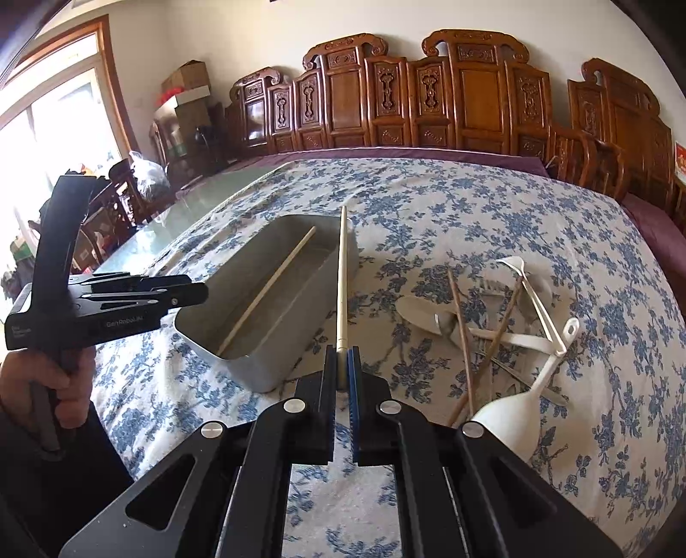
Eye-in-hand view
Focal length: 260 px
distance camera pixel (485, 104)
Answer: 84.9 centimeters.
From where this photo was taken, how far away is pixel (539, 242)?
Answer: 29.4 centimeters.
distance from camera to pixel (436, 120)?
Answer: 101.4 centimeters.
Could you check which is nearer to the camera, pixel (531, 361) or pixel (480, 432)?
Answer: Pixel (480, 432).
